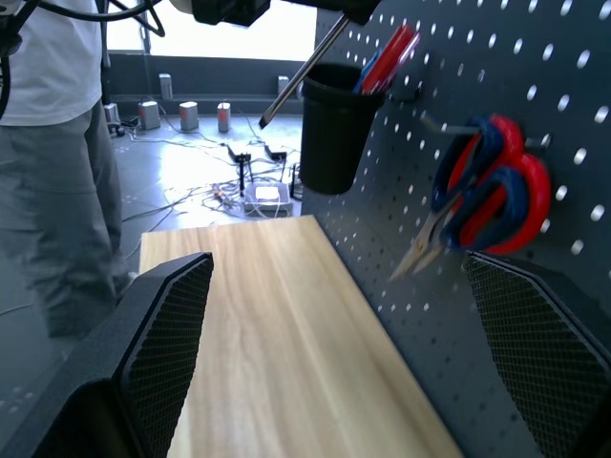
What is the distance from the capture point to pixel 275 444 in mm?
336

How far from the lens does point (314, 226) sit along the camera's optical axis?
647mm

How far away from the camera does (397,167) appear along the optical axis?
1.260ft

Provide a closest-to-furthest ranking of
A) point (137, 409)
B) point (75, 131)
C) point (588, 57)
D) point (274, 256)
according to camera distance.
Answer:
point (137, 409), point (588, 57), point (274, 256), point (75, 131)

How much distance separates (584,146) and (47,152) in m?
0.912

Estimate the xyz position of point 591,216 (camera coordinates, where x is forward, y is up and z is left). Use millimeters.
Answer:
(202, 7, -157)

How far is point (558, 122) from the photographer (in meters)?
0.214

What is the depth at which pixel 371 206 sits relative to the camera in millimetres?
454

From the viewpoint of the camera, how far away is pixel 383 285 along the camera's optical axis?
0.453 meters

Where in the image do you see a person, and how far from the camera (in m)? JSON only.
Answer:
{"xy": [48, 144], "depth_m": 0.786}

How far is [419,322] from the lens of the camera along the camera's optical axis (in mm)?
388

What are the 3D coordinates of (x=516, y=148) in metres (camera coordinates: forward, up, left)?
(0.213, 0.046, -0.123)

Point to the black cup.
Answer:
(334, 124)

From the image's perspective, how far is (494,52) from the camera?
251 mm

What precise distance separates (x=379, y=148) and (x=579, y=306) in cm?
36.2

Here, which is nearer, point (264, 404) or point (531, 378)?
point (531, 378)

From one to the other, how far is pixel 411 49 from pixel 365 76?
46mm

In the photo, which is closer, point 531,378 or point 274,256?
point 531,378
